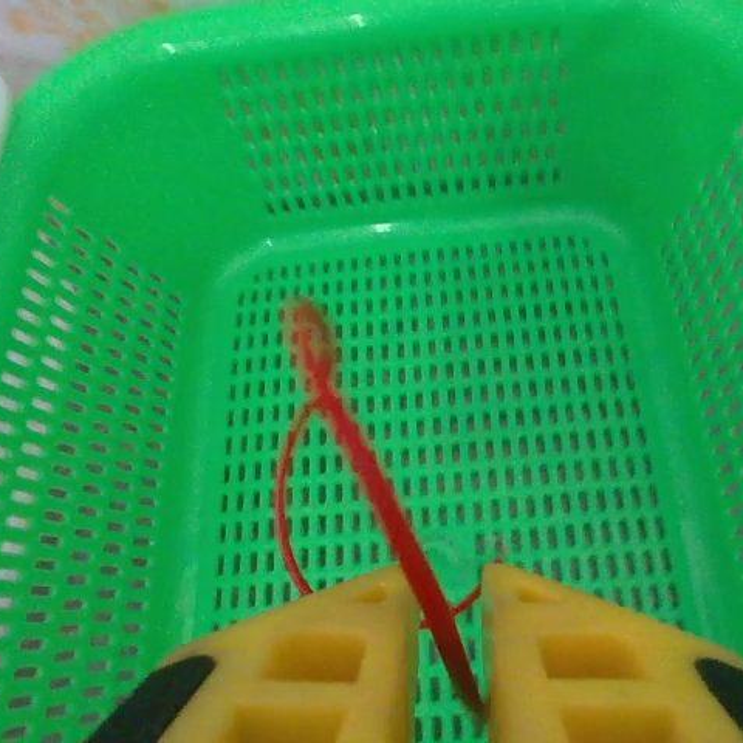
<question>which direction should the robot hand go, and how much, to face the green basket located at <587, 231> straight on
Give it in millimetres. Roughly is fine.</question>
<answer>right by 59 mm / up by 8 mm</answer>
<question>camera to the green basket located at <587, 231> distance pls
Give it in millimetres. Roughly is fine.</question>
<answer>271 mm</answer>
